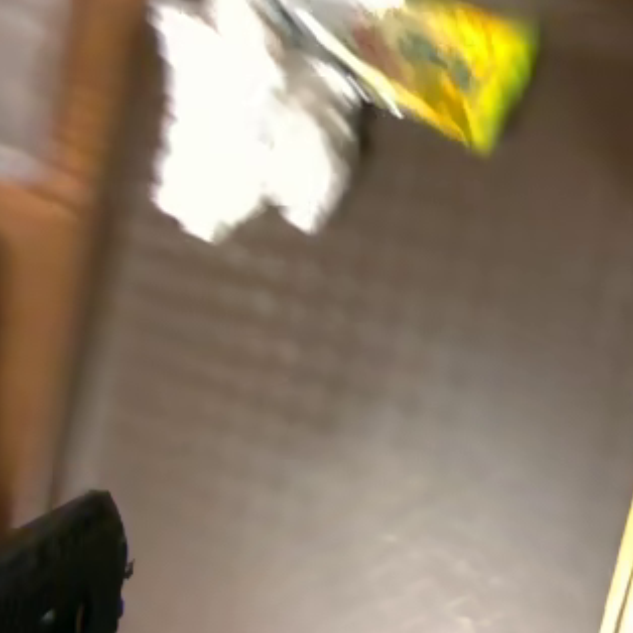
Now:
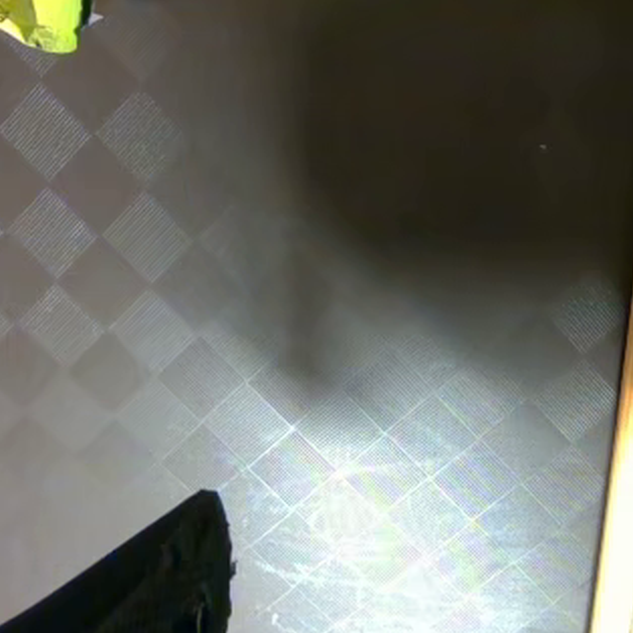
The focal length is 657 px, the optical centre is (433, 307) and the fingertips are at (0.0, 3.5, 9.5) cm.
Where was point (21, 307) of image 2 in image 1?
[425, 254]
